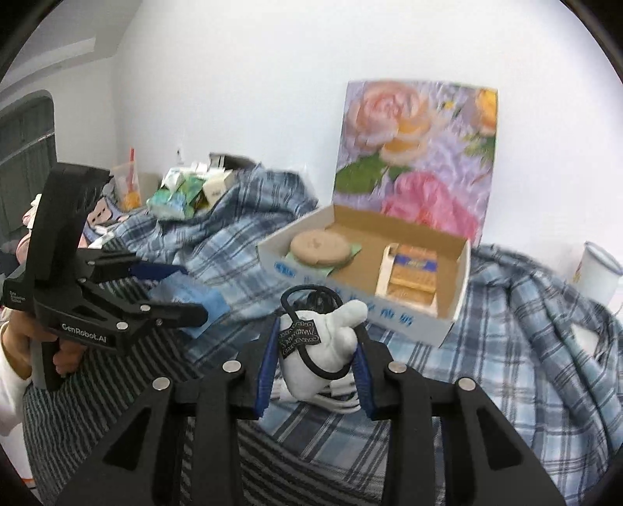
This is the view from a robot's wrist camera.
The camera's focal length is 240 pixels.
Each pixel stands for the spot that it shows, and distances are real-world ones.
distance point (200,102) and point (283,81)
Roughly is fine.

About 42 cm

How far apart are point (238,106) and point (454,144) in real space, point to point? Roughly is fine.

About 59 cm

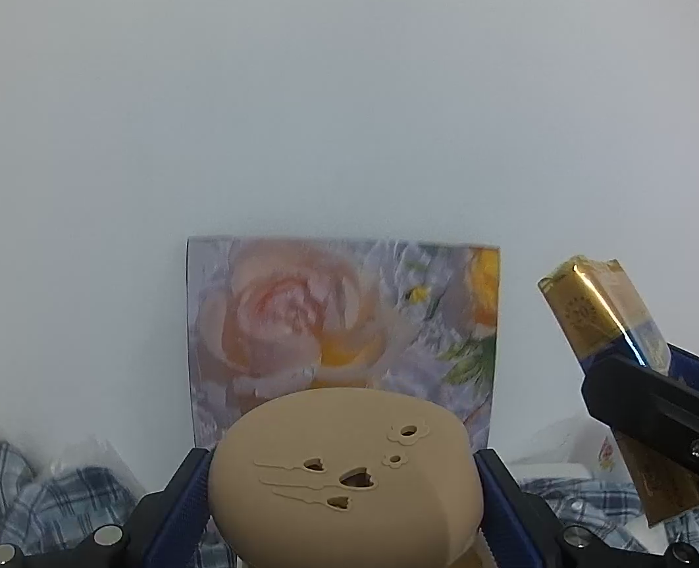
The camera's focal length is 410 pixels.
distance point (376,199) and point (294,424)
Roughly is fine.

About 31 cm

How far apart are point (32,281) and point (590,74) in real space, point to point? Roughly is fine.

About 71 cm

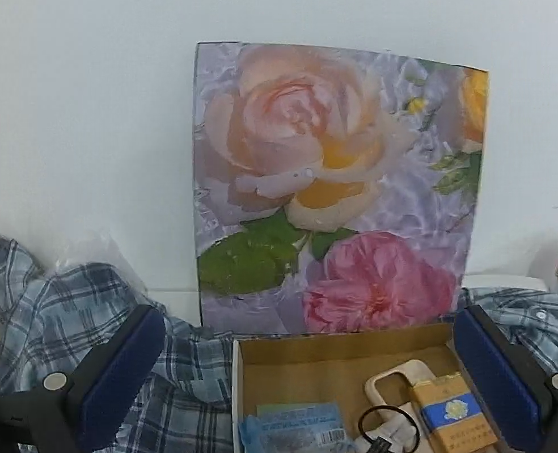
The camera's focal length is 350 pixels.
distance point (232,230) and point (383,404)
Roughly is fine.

About 22 cm

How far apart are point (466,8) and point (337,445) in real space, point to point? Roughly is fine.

About 44 cm

